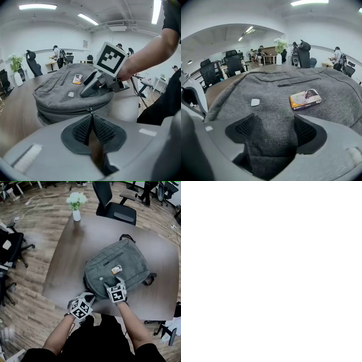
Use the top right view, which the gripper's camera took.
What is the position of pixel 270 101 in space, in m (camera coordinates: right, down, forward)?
(-0.002, 0.023, 0.113)

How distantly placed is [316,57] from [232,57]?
356.2 centimetres

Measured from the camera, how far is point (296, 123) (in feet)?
0.23

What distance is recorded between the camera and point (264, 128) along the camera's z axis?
8.2 centimetres

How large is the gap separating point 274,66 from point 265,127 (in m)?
0.52

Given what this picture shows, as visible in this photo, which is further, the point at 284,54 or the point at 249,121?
the point at 284,54

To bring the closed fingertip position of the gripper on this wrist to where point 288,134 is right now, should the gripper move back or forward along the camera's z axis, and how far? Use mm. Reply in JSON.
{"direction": "back", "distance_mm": 38}

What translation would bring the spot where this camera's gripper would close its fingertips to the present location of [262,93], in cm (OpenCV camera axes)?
(-2.0, -4.3, 1.9)

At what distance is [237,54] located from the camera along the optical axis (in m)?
1.21

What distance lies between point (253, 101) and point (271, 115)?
0.05m

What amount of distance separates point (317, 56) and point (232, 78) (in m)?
3.43

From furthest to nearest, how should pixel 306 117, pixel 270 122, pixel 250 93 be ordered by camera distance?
pixel 250 93
pixel 270 122
pixel 306 117

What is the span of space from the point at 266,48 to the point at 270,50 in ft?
1.40

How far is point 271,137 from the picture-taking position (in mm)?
71

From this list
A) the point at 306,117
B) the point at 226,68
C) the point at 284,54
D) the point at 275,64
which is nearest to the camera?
the point at 306,117

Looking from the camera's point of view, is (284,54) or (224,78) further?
(284,54)

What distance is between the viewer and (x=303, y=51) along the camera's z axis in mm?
669

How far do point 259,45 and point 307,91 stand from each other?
5.51 metres

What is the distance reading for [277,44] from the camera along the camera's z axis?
16.62 inches

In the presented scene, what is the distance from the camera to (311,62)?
212.8 centimetres

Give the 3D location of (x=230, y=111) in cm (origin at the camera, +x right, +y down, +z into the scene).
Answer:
(-9.0, 4.6, 9.7)

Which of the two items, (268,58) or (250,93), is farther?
(268,58)

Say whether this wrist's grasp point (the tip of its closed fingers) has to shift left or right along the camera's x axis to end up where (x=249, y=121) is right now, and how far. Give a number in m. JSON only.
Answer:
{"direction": "left", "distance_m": 0.030}

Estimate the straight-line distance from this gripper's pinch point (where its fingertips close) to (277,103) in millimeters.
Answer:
28

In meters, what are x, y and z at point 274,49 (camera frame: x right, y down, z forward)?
(0.174, -2.954, 3.324)

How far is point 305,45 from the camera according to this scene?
0.60 meters

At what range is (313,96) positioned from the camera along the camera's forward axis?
0.10m
